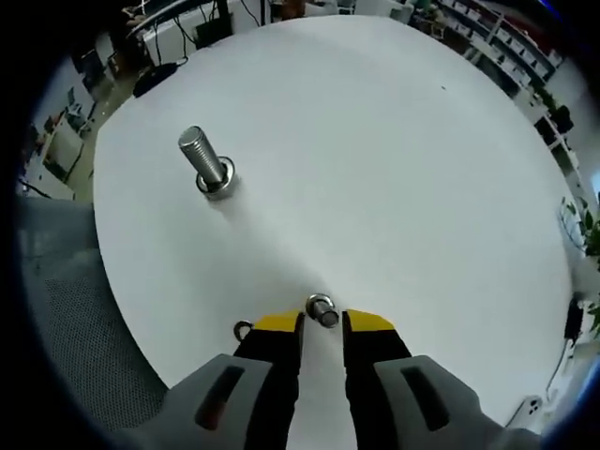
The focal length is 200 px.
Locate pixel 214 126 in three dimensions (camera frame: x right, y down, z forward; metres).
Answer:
(-0.116, -0.115, 0.188)

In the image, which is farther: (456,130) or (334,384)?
(456,130)

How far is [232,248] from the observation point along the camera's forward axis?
0.148 m

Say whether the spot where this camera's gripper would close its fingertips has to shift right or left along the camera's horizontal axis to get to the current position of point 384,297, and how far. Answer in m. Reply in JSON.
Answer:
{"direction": "right", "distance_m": 0.045}

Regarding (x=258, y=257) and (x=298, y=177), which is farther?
(x=298, y=177)

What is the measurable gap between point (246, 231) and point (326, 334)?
102 mm

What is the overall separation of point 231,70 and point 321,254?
32.2cm

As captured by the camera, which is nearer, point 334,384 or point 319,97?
point 334,384

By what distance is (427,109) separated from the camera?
22.6 centimetres

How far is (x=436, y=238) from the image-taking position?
0.162 m

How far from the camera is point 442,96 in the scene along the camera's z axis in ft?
0.824

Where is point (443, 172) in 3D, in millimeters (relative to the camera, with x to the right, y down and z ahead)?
(149, -61, 188)

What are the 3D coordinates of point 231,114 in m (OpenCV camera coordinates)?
(-0.099, -0.131, 0.195)

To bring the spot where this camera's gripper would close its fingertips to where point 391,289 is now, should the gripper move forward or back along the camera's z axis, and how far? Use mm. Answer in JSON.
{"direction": "forward", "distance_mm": 18}

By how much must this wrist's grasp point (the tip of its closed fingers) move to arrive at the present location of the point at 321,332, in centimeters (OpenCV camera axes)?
(-0.6, 2.5, 0.5)

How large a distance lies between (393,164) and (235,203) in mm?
155

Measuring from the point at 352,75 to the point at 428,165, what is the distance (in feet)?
0.598

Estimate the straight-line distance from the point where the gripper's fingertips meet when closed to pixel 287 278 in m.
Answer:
0.039

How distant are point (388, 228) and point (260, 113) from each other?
0.183 meters

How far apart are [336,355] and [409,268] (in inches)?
3.65

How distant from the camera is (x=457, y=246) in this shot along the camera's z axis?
6.36 inches

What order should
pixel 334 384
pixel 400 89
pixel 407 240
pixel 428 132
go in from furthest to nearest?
pixel 400 89
pixel 428 132
pixel 407 240
pixel 334 384

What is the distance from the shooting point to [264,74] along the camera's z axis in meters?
0.226

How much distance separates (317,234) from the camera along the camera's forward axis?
0.513ft

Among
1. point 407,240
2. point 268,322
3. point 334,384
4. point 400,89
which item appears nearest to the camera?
point 268,322

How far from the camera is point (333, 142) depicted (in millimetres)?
186

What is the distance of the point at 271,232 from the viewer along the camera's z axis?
15.5 cm
